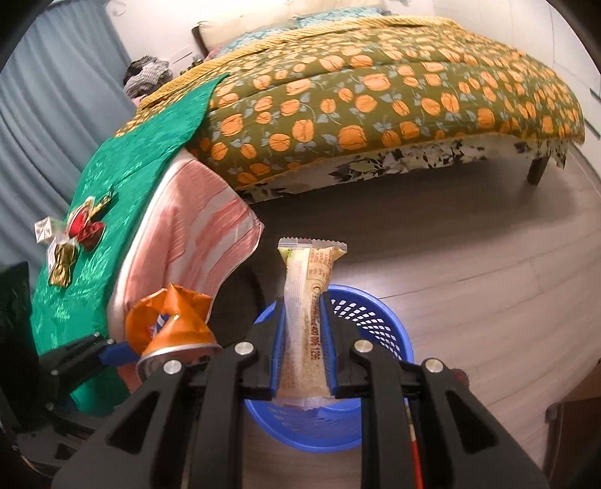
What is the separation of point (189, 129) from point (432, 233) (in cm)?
66.5

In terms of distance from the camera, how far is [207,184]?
37.1 cm

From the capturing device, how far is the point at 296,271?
0.123 metres

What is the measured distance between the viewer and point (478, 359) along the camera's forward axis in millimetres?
389

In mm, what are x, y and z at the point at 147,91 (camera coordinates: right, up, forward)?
(-1523, 1553, 1494)

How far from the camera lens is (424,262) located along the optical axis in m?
0.564

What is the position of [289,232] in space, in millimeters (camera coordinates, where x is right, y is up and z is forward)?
(-37, 52, 746)

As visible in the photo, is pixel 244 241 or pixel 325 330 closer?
pixel 325 330

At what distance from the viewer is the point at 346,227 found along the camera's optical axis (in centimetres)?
69.3

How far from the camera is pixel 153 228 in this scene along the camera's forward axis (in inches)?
8.53

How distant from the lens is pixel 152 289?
21.2 centimetres

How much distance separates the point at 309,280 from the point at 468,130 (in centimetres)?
45.4

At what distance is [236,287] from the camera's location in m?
0.682

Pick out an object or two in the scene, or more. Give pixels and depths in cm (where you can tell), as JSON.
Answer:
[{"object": "bedspread", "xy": [376, 109], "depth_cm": 34.2}, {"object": "curtain", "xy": [49, 113]}, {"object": "green cloth", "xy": [124, 169], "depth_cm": 38.0}, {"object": "pale beige packet", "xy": [306, 324], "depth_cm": 10.5}]

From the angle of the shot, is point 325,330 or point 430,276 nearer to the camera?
point 325,330

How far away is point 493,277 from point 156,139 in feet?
3.003

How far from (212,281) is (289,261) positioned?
0.312 m

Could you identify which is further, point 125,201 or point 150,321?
point 125,201
